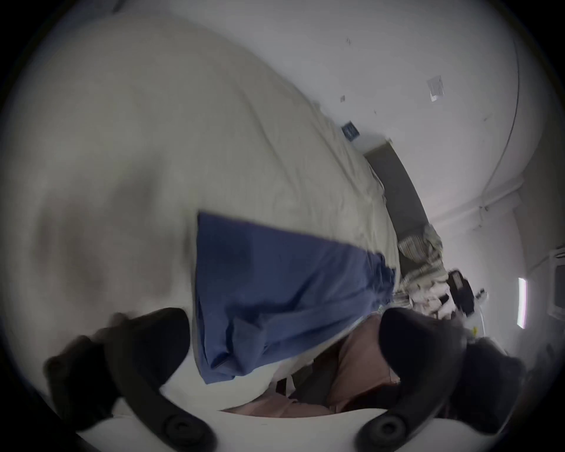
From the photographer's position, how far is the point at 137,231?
0.108 metres

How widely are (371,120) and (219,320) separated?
1526 mm

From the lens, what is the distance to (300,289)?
0.223 meters

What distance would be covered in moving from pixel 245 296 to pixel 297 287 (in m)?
0.084

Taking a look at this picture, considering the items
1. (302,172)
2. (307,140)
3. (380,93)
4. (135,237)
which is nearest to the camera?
(135,237)

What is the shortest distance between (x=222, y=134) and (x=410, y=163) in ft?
7.035

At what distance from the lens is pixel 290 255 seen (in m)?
0.228

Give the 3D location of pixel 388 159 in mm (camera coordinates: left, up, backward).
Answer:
(-874, 556, -1145)

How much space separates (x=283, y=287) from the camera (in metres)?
0.202

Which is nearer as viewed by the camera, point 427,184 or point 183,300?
point 183,300

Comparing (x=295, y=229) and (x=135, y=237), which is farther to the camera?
(x=295, y=229)

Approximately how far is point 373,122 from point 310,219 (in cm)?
132.5

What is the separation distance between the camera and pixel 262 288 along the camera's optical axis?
0.179m

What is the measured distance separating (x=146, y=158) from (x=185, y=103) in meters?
0.118

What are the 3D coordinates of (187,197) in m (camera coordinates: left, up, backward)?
(0.098, 0.030, -0.152)

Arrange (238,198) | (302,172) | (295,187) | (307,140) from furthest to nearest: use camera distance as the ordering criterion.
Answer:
1. (307,140)
2. (302,172)
3. (295,187)
4. (238,198)

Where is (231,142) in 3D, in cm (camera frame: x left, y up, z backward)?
(7.5, 12.3, -21.9)

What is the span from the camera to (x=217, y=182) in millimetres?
185

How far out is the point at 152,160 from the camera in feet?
0.424

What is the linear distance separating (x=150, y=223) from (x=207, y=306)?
0.090m

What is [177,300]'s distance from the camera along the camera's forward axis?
0.385 feet

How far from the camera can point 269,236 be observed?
212 millimetres

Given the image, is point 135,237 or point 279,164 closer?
point 135,237
